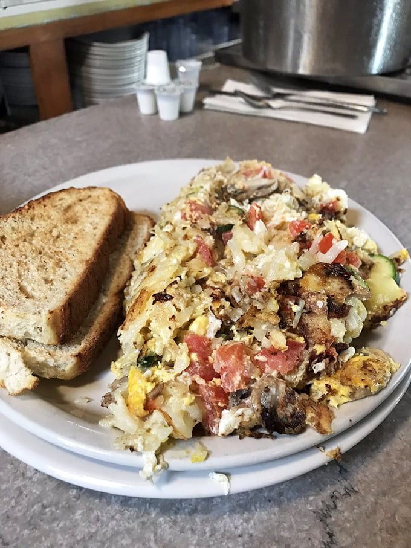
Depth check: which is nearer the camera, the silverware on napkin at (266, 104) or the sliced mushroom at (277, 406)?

The sliced mushroom

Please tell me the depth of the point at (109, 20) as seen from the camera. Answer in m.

0.913 metres

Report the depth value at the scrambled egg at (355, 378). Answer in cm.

42.8 centimetres

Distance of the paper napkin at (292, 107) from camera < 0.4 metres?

No

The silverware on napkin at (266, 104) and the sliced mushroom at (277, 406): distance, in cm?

45.4 centimetres

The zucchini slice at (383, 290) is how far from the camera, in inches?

18.9 inches

